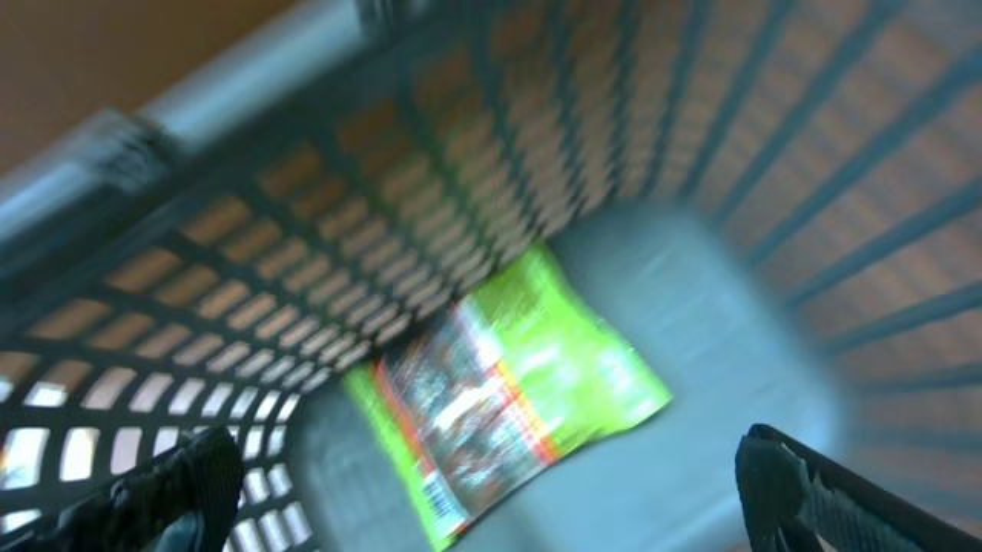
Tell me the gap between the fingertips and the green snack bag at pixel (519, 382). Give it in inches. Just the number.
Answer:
10.0
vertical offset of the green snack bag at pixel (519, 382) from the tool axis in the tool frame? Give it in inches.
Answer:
5.7 down
